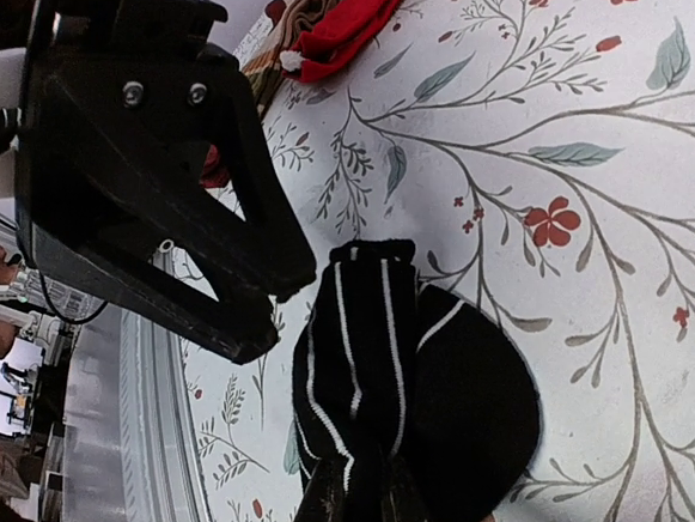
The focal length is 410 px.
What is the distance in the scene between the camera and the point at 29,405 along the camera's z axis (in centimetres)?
254.1

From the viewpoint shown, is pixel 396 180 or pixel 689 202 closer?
pixel 689 202

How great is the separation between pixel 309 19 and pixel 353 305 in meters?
0.28

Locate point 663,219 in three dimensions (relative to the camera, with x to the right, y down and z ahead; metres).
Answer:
(0.073, -0.010, 0.075)

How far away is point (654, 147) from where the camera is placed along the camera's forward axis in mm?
81

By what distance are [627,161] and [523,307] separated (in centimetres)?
4.8

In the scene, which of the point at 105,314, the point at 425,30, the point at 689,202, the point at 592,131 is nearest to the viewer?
the point at 689,202

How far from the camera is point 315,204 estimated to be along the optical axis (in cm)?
18.8

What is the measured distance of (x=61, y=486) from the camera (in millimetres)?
486

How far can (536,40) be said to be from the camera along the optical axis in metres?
0.12

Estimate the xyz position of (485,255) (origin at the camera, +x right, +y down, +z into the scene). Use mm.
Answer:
(39, -2, 110)

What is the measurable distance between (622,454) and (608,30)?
0.12 metres

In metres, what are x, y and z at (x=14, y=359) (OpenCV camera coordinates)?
(-2.725, 0.790, 2.499)

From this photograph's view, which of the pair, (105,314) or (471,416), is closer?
(471,416)

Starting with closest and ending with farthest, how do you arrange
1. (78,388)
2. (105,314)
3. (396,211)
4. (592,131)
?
(592,131) < (396,211) < (105,314) < (78,388)

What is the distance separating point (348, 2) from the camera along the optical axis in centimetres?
24.4

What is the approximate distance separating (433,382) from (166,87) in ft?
0.34

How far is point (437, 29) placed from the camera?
0.564 feet

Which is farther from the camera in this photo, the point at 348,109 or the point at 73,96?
the point at 348,109

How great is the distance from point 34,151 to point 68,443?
0.65m

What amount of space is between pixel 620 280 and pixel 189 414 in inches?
8.48

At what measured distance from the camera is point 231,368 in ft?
0.62

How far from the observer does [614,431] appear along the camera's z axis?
68 mm
